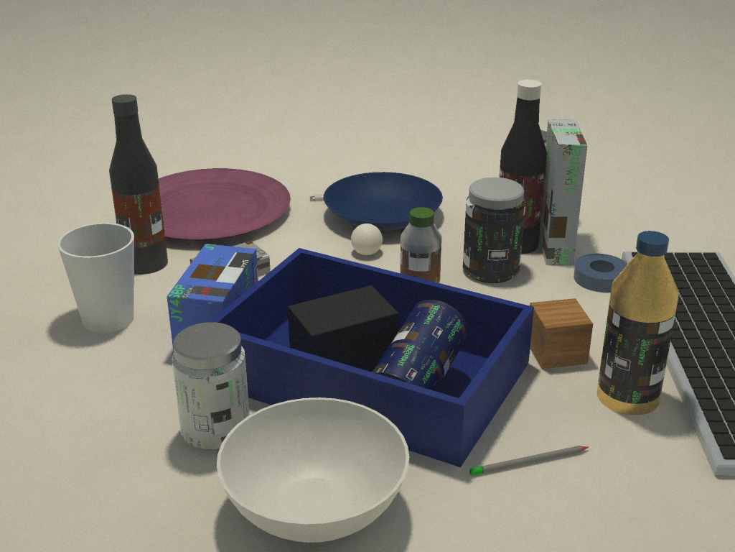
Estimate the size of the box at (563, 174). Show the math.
Actual span ≈ 19.1 cm
Opposite edges: (557, 265), (568, 120)
Span in pixels = √((568 − 557)² + (265 − 120)²) = 145 px
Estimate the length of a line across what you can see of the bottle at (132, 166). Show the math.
Actual span ≈ 23.5 cm
Opposite edges: (123, 94), (146, 273)
Span in pixels = √((146 − 123)² + (273 − 94)²) = 180 px
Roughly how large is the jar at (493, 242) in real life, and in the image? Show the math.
Actual span ≈ 13.4 cm
Opposite edges: (491, 283), (497, 178)
Span in pixels = √((497 − 491)² + (283 − 178)²) = 105 px
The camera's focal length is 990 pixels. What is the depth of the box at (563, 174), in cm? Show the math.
Distance = focal length × actual span / span in pixels = 990 × 19.1 / 145 = 130.4 cm
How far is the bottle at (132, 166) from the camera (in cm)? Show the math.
Distance = focal length × actual span / span in pixels = 990 × 23.5 / 180 = 129.2 cm
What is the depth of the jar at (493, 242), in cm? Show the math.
Distance = focal length × actual span / span in pixels = 990 × 13.4 / 105 = 126.3 cm
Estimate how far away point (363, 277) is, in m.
1.170
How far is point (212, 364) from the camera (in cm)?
94.0
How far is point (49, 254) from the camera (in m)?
1.352
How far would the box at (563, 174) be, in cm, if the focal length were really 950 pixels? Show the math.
Distance = focal length × actual span / span in pixels = 950 × 19.1 / 145 = 125.1 cm
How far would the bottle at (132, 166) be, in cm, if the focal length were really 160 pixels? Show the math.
Distance = focal length × actual span / span in pixels = 160 × 23.5 / 180 = 20.9 cm
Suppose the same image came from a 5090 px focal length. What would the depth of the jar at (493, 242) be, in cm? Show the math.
Distance = focal length × actual span / span in pixels = 5090 × 13.4 / 105 = 649.6 cm
